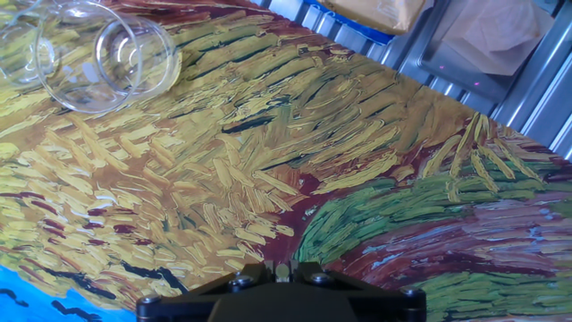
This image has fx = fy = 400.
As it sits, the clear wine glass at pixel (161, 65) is 2.8 centimetres tall.
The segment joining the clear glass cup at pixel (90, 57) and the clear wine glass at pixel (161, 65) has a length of 8.1 centimetres.
